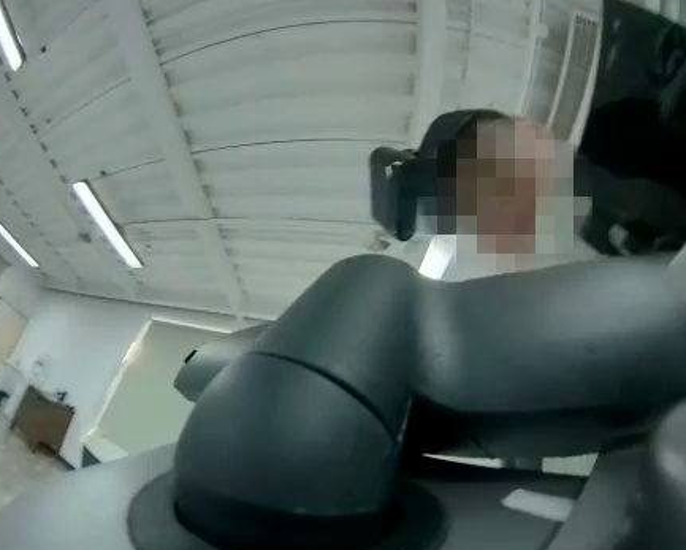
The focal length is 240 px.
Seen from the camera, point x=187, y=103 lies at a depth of 131 centimetres.
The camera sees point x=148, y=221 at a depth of 201 centimetres.
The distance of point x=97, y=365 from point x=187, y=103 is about 359 centimetres.
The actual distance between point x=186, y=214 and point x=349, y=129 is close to 163 centimetres.
